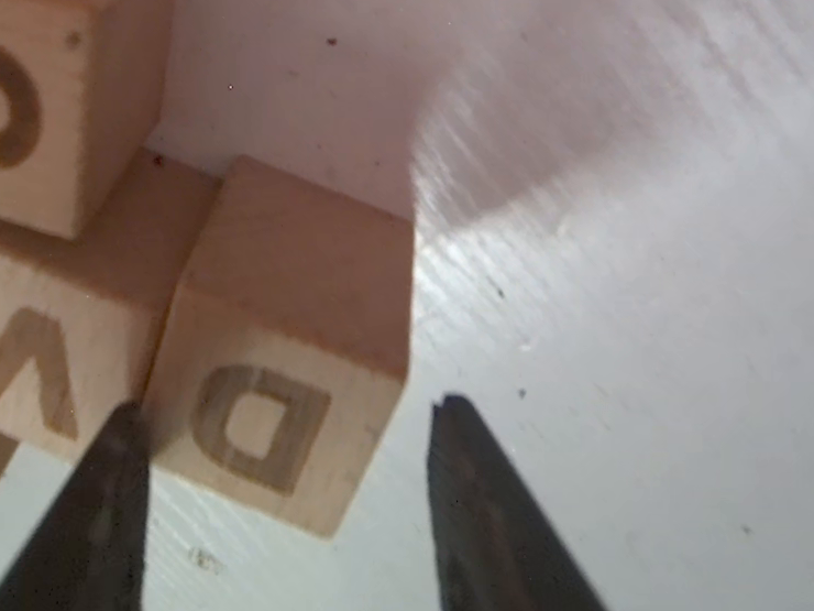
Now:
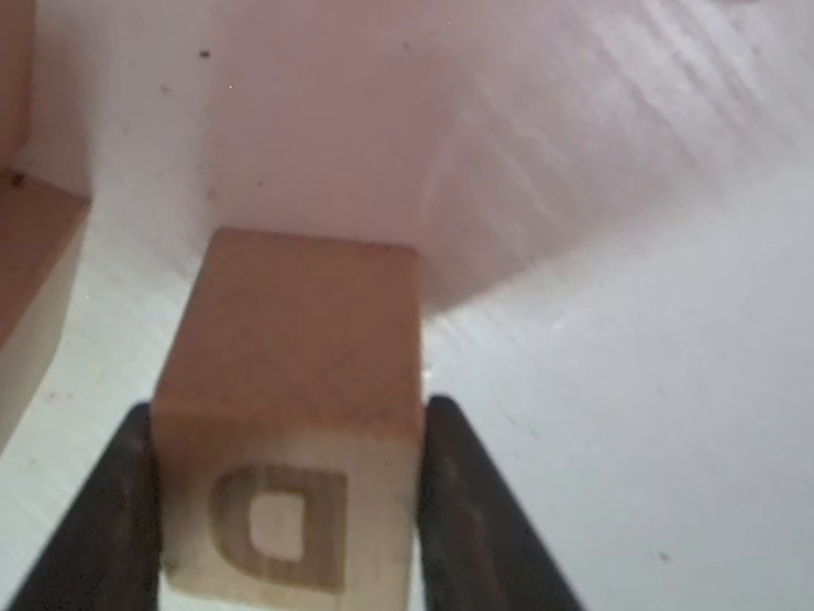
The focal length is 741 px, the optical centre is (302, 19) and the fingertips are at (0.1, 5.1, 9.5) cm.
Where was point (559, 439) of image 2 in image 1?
[651, 413]
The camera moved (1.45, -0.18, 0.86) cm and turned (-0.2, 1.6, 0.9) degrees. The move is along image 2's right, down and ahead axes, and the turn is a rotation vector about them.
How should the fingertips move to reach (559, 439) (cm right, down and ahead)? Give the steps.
Same point in image 1: (651, 413)
Lens distortion: small
Corrected for the turn = (651, 413) rotated by (0.2, -1.6, -0.9) degrees = (631, 399)
Parallax in x = 631 - 559 = 72 px
Pixels from centre = 631 - 302 = 329 px
Depth = (focal length * move right - pixels from centre * move ahead) / parallax = (741 * 1.45 - 329 * 0.86) / 72 = (1074.45 - 282.94) / 72 = 791.51 / 72 = 11.0 cm
Right of the camera ~ 3.8 cm
Down from the camera ~ 5.9 cm
From the fingertips = (right, down, depth) - fingertips = (3.8, 5.9, 11.0) - (0.1, 5.1, 9.5) = (3.7, 0.8, 1.5) cm
Would the fingertips close on that exact spot? maybe
